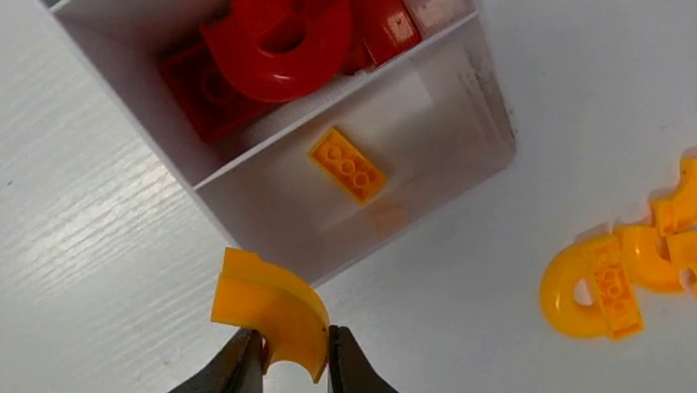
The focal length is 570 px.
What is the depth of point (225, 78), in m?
0.210
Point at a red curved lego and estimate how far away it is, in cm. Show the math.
Location: (264, 75)
Opposite edges: (216, 63), (351, 40)
Size in the image = sqrt((351 - 216)^2 + (63 - 40)^2) = 137 px
Actual size: about 4.6 cm
Distance from the camera = focal length * actual size / size in the image = 570 * 4.6 / 137 = 19.1 cm
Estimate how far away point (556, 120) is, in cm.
24.7
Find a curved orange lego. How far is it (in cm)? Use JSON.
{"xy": [677, 213], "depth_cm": 25.2}
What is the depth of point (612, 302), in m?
0.258
